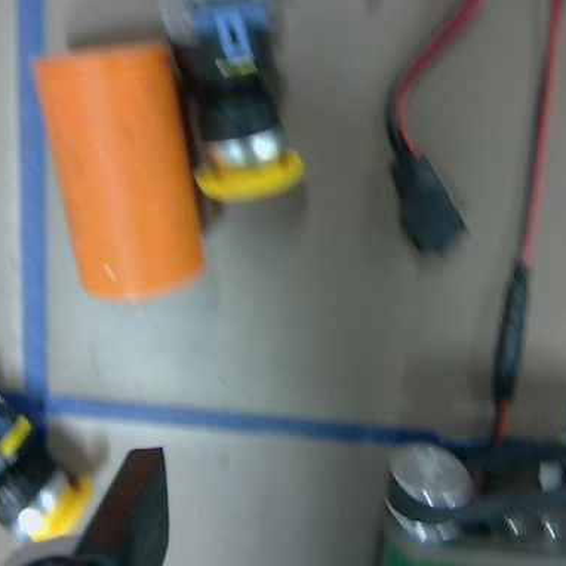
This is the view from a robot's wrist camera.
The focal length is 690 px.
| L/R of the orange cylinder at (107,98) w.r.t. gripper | left |
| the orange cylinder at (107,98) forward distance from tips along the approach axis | 69 millimeters |
